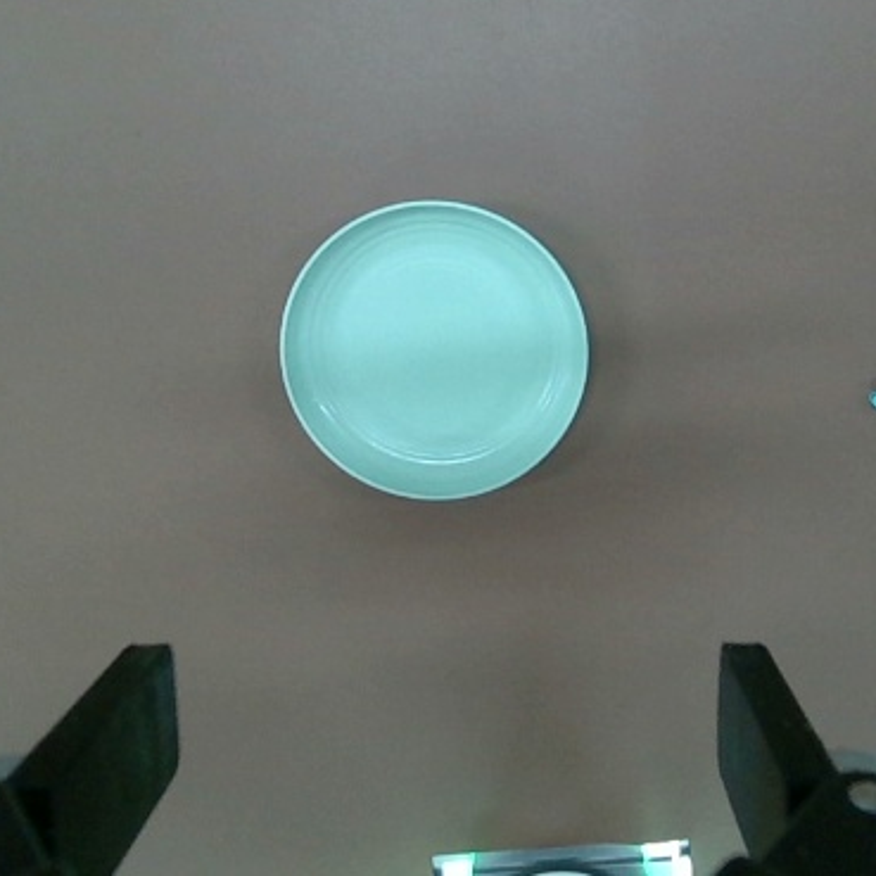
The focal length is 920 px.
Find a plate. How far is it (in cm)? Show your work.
Location: (435, 352)
Endpoints: (281, 351), (587, 351)
Span in pixels = 587 - 281 = 306 px
Real span: about 19.7 cm
Depth = focal length * real span / span in pixels = 920 * 19.7 / 306 = 59.2 cm
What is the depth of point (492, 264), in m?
0.60
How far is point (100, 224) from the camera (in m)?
0.60
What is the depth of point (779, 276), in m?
0.60
